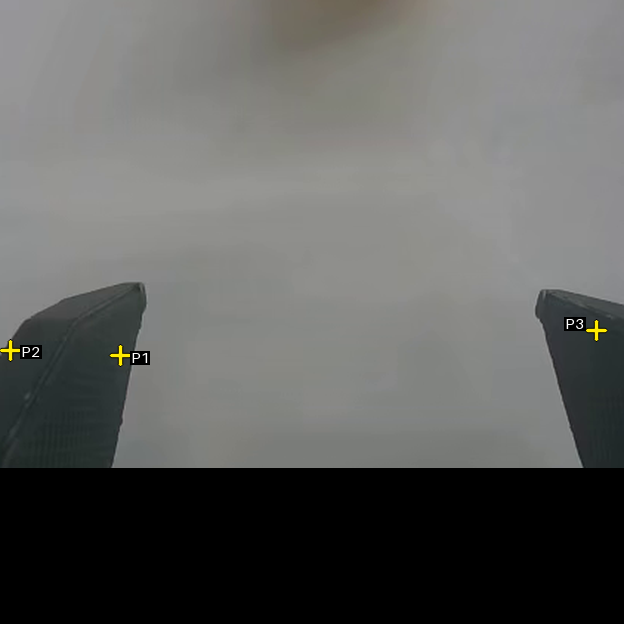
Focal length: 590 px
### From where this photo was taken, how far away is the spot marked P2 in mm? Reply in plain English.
Roughly 68 millimetres from the viewpoint.

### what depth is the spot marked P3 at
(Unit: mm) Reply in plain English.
Close to 79 millimetres.

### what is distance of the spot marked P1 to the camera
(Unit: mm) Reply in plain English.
Somewhere near 86 millimetres.

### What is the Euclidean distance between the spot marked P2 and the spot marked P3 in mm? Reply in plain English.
They're about 76 millimetres apart.

